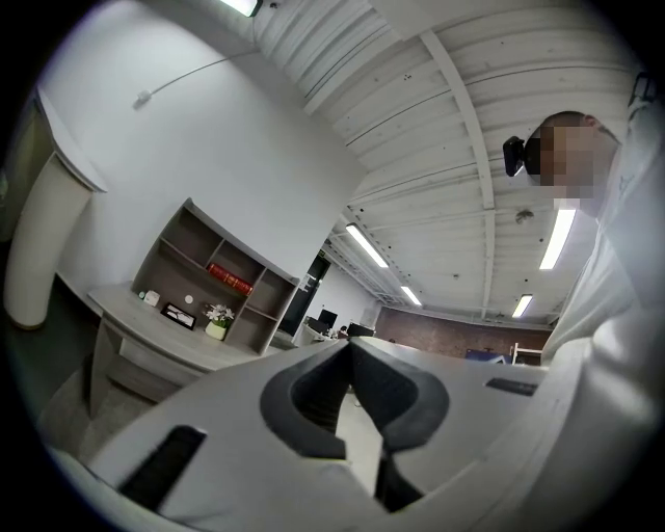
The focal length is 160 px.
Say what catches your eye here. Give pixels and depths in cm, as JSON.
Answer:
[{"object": "red book", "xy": [230, 277], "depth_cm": 77.3}]

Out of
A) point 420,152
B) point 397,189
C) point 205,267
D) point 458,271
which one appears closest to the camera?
point 205,267

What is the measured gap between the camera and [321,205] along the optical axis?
1.390 m

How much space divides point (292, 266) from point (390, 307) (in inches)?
200.44

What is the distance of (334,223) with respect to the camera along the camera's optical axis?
1.484m

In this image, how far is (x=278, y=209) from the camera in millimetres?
1138

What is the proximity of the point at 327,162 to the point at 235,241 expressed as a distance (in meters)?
1.170

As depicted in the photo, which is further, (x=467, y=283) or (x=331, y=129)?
(x=467, y=283)

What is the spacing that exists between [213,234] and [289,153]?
2.997ft

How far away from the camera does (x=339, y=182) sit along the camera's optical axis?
151.6 centimetres

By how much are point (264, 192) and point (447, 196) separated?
1951 mm

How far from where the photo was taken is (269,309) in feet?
3.493

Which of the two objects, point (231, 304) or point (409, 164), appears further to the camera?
point (409, 164)

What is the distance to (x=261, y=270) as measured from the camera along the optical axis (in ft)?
3.382

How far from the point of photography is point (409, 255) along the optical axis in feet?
9.667

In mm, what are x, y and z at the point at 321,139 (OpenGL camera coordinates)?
(-169, 1272, -1355)

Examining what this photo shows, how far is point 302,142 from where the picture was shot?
1227 mm

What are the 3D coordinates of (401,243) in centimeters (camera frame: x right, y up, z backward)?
(117.2, 37.3, -276.5)
